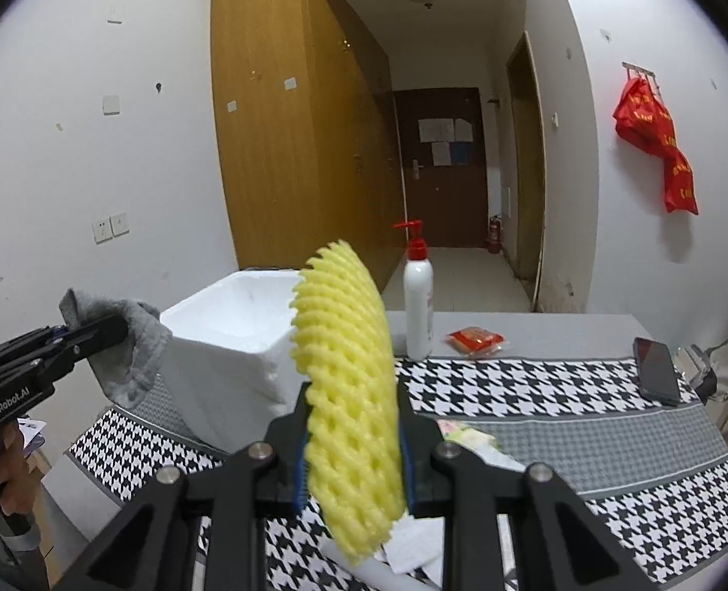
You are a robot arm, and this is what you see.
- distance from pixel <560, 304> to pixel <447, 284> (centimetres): 125
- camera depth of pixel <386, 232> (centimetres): 287
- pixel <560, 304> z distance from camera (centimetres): 155
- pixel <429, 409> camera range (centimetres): 36
